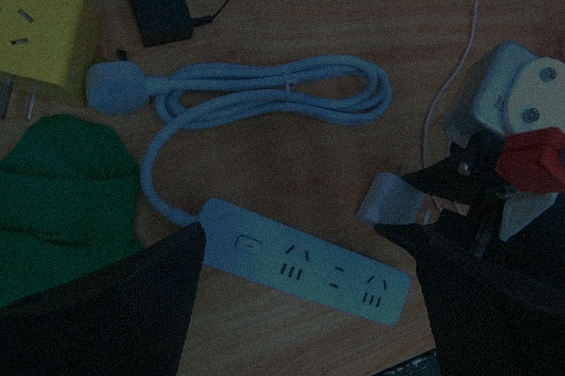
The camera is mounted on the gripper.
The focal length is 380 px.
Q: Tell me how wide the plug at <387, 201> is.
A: I'd put it at 4.4 cm.
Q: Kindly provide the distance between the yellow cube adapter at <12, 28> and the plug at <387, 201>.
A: It's about 25.5 cm.
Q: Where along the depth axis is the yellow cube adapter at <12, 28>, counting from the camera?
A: Maybe 18.9 cm.
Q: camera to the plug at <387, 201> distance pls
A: Roughly 30.0 cm.
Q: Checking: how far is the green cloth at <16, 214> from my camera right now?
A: Roughly 20.6 cm.
